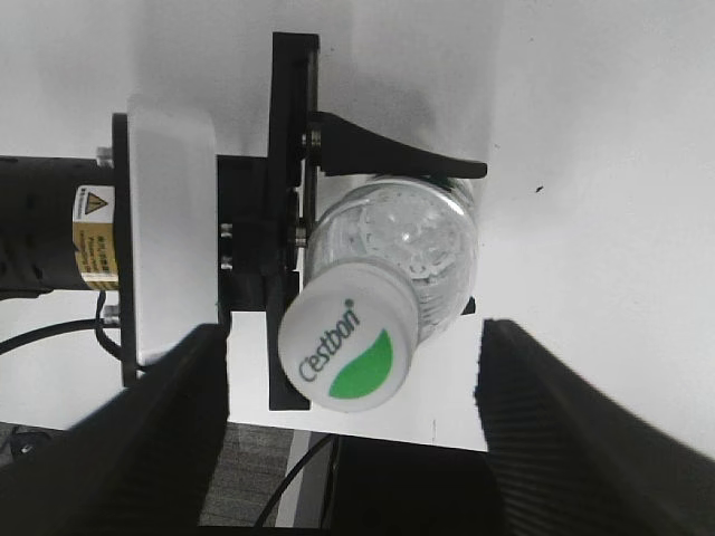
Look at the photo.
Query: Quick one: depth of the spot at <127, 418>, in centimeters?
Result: 8.1 centimeters
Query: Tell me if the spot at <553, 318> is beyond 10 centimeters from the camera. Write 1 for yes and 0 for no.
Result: 1
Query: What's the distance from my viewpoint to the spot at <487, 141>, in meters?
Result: 0.273 meters
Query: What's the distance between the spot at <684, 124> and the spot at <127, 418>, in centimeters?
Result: 26.1 centimeters
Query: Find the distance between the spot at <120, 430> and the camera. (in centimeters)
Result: 7.8 centimeters
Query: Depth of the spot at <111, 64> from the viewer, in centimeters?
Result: 30.2 centimeters
